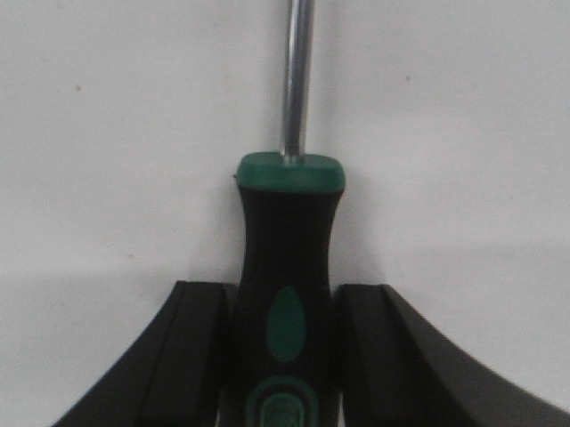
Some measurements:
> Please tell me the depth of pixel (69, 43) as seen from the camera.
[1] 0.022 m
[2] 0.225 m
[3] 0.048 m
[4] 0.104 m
[4] 0.104 m
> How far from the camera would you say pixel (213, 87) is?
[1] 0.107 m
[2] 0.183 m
[1] 0.107 m
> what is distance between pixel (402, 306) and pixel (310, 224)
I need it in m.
0.027 m
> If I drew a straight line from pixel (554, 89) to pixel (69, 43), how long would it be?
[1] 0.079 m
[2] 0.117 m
[2] 0.117 m
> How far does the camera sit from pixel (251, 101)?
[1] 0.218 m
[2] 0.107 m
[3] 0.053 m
[2] 0.107 m
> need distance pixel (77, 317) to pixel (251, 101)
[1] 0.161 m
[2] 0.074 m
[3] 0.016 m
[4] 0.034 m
[2] 0.074 m
